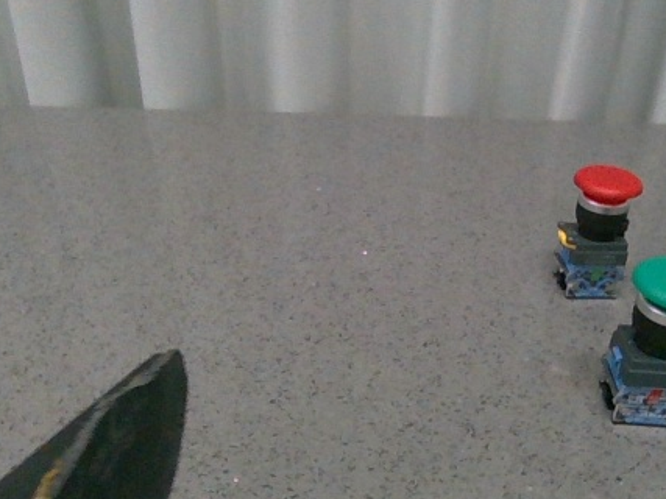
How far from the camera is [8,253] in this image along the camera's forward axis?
1.358ft

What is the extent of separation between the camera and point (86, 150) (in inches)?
22.43

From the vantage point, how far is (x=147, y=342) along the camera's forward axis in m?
0.336

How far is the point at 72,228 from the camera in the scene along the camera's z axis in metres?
0.443

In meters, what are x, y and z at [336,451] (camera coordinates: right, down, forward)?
(0.002, 0.087, 0.270)

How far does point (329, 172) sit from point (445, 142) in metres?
0.134

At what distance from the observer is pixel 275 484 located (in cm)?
25.7

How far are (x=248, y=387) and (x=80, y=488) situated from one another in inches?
9.37

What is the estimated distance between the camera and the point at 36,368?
12.55 inches

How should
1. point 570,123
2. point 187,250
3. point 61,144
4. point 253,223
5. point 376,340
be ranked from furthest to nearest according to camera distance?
point 570,123, point 61,144, point 253,223, point 187,250, point 376,340

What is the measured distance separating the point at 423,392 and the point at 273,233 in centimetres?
18.0

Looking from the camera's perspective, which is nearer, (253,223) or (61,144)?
(253,223)

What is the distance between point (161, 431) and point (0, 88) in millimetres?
742

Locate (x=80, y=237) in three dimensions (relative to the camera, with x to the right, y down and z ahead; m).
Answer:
(-0.171, -0.008, 0.432)

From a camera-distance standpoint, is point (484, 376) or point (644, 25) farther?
point (644, 25)

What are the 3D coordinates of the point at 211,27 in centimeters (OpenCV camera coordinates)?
(-12.6, -23.1, 64.6)

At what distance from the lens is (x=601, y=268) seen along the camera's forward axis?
35.5 cm

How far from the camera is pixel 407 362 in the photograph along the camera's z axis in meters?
0.320

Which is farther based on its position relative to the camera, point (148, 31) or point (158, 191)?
point (148, 31)

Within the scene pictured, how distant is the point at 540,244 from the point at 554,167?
0.480 feet

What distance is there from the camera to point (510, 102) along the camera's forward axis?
65.3cm

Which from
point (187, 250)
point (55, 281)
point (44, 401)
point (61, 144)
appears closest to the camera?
point (44, 401)

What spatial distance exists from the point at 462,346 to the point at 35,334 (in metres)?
0.229
